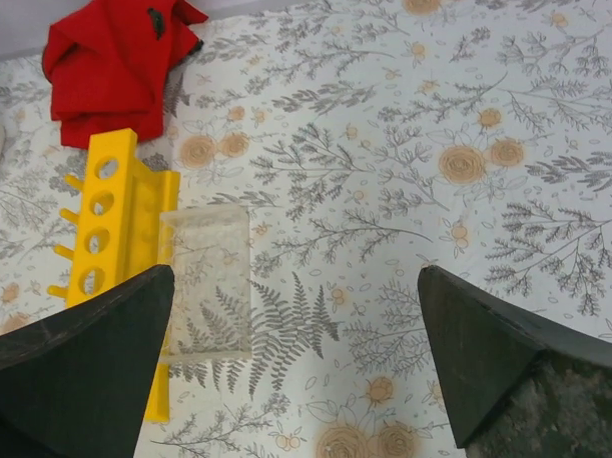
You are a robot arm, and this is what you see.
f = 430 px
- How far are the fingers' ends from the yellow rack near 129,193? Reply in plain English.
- Right now, the yellow rack near 129,193 is 25 cm from the gripper tips.
